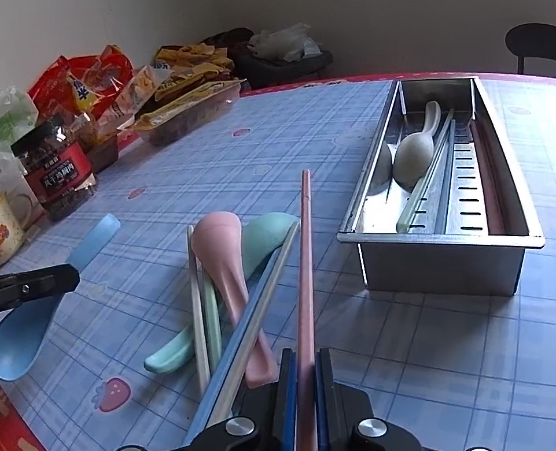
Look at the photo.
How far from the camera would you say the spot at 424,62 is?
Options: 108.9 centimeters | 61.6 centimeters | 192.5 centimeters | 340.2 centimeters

108.9 centimeters

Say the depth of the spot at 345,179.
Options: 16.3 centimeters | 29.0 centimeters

29.0 centimeters

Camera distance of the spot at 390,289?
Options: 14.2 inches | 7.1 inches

7.1 inches

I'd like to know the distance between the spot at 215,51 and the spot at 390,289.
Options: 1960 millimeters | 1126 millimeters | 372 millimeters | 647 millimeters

1126 millimeters

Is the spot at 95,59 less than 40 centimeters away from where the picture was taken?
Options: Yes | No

No

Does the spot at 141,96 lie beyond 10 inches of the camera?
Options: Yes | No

Yes

